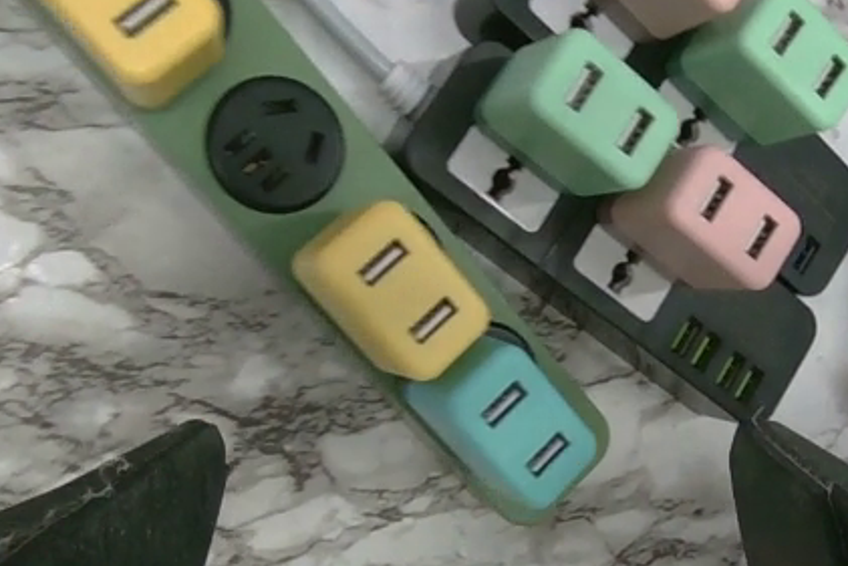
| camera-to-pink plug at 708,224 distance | 9 in. |
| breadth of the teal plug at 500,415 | 1 in. |
